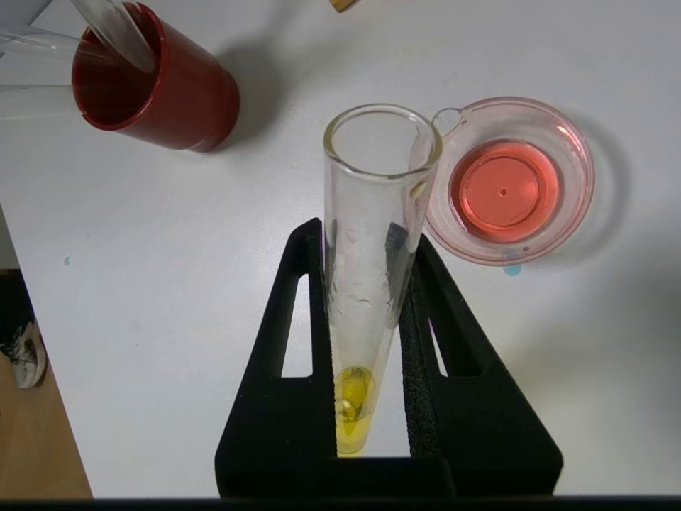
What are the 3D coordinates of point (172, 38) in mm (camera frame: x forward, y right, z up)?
(280, -105, 136)

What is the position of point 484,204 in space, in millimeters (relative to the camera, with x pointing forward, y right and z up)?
(284, 88, 31)

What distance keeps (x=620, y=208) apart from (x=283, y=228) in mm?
212

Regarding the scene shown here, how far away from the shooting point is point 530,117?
10.57 inches

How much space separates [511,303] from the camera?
0.278m

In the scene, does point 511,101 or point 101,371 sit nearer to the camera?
point 511,101

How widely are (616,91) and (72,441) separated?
180.4 centimetres

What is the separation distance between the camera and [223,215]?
35.7cm

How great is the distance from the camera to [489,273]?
0.928 ft

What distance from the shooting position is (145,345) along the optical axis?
0.383 metres

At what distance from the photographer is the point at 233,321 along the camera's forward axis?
35.0 centimetres

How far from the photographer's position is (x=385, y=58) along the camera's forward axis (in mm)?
312

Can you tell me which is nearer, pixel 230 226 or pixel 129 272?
pixel 230 226

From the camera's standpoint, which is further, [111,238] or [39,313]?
[39,313]

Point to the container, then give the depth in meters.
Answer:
[569, 212], 0.266 meters

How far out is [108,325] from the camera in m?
0.400

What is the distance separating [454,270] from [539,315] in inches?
2.17

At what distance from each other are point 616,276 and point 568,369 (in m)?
0.058
